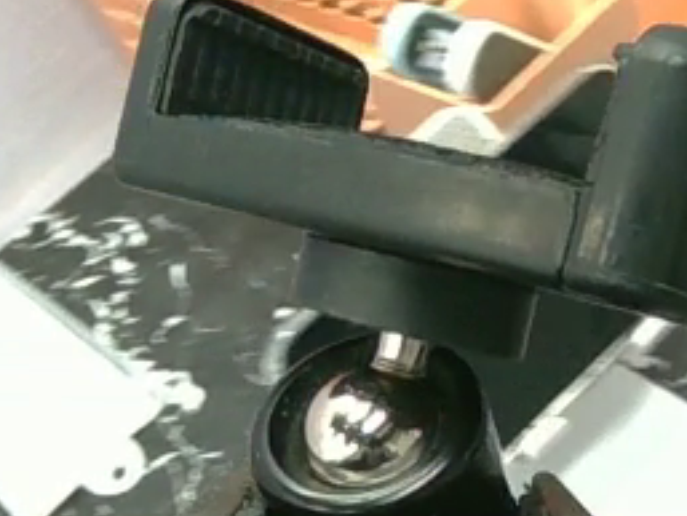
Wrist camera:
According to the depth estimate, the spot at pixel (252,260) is 0.55 m from the camera.
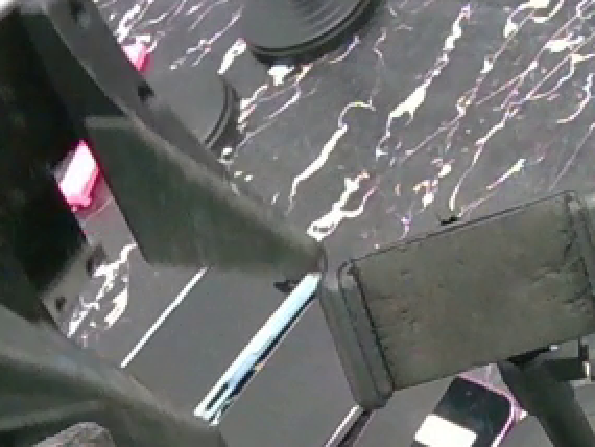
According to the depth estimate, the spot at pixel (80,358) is 0.24 m from the camera.
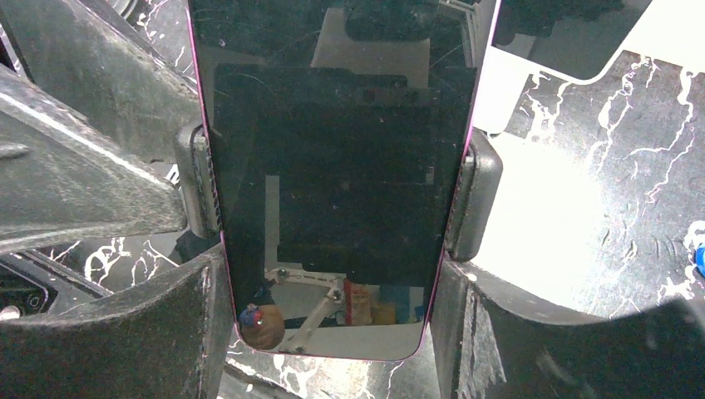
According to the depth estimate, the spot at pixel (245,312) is 0.12 m from the camera.
